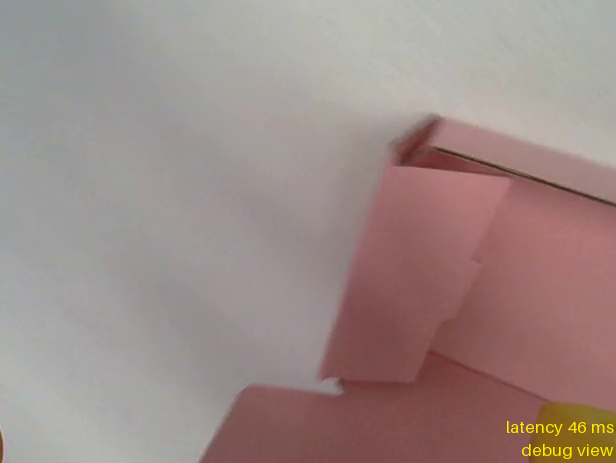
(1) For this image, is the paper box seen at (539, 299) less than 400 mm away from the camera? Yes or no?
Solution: Yes
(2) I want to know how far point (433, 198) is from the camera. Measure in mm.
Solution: About 166 mm from the camera.
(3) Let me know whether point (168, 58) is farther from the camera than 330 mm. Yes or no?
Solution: No
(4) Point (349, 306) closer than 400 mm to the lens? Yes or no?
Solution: Yes
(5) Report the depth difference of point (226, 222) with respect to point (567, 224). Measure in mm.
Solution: by 51 mm
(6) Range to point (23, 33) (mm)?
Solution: I'd estimate 240 mm.
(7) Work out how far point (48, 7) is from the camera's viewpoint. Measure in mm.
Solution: It's roughly 229 mm from the lens.
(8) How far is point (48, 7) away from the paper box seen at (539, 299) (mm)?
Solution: I get 243 mm.
